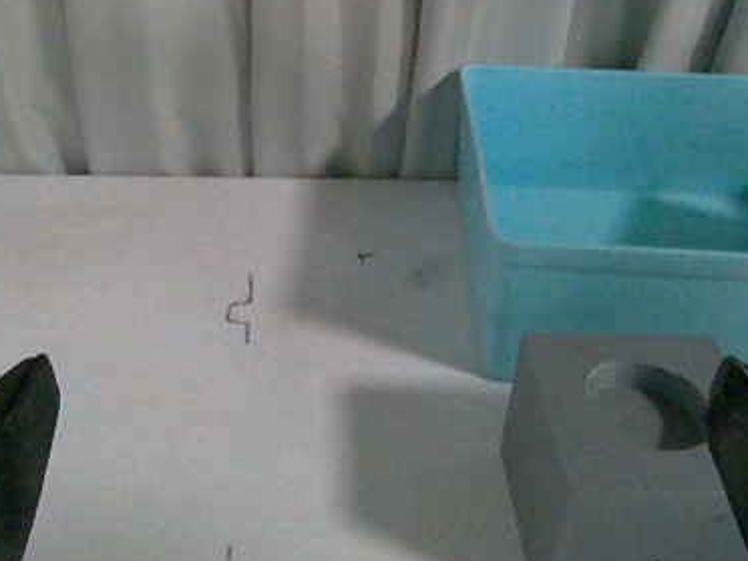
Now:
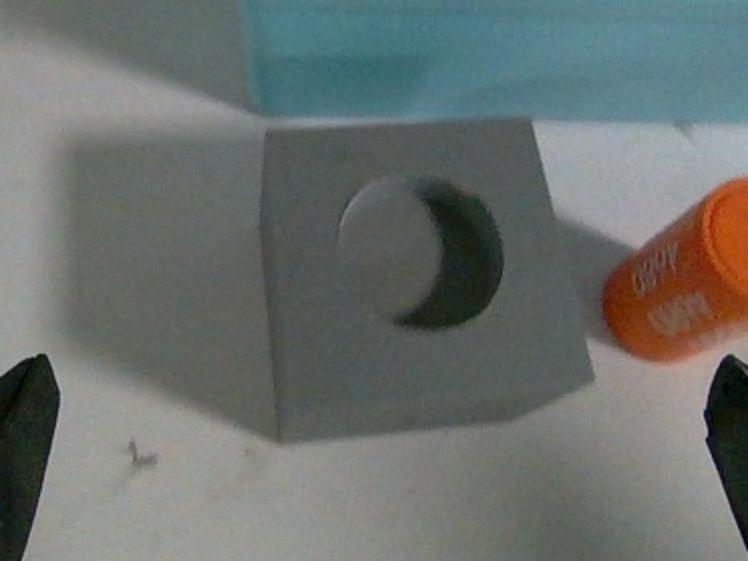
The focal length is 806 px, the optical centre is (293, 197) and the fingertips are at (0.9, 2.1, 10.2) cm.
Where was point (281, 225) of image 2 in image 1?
[543, 380]
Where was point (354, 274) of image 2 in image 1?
[602, 420]
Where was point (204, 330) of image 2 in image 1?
[463, 520]
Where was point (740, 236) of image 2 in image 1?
out of view
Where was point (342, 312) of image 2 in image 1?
[598, 434]
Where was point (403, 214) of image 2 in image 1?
[627, 396]
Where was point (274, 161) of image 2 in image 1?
[529, 351]
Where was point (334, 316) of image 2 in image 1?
[593, 436]
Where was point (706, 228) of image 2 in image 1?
out of view
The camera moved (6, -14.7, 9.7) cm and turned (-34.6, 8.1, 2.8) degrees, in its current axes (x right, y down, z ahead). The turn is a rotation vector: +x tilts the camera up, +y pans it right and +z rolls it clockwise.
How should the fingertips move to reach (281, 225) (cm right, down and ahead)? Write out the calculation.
Match in image 1: (543, 380)
Lens distortion: small
Corrected for the turn = (543, 380) rotated by (34.6, -8.1, -2.8) degrees = (426, -134)
Parallax in y = -134 - 225 = -359 px
Pixels from centre = -134 - 197 = -331 px
Depth = (focal length * move down - pixels from centre * move ahead) / parallax = (806 * (-14.7) - (-331) * 9.7) / (-359) = (-11848.2 - (-3210.7)) / (-359) = -8637.5 / (-359) = 24.1 cm
Right of the camera = (x - centre x) * depth / focal length = (281 - 293) * 24.1 / 806 = -0.4 cm
Down from the camera = (y - centre y) * depth / focal length = (225 - 197) * 24.1 / 806 = 0.8 cm
From the fingertips = (right, down, depth) - fingertips = (-0.4, 0.8, 24.1) - (0.9, 2.1, 10.2) = (-1.3, -1.3, 13.9) cm
Is that point where the fingertips would close? no
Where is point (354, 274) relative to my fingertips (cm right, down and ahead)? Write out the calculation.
Match in image 1: (602, 420)
Lens distortion: small
Corrected for the turn = (602, 420) rotated by (34.6, -8.1, -2.8) degrees = (478, -95)
Parallax in y = -95 - 274 = -369 px
Pixels from centre = -95 - 197 = -292 px
Depth = (focal length * move down - pixels from centre * move ahead) / parallax = (806 * (-14.7) - (-292) * 9.7) / (-369) = (-11848.2 - (-2832.4)) / (-369) = -9015.8 / (-369) = 24.4 cm
Right of the camera = (x - centre x) * depth / focal length = (354 - 293) * 24.4 / 806 = 1.8 cm
Down from the camera = (y - centre y) * depth / focal length = (274 - 197) * 24.4 / 806 = 2.3 cm
From the fingertips = (right, down, depth) - fingertips = (1.8, 2.3, 24.4) - (0.9, 2.1, 10.2) = (0.9, 0.2, 14.2) cm
Is that point where the fingertips would close? no
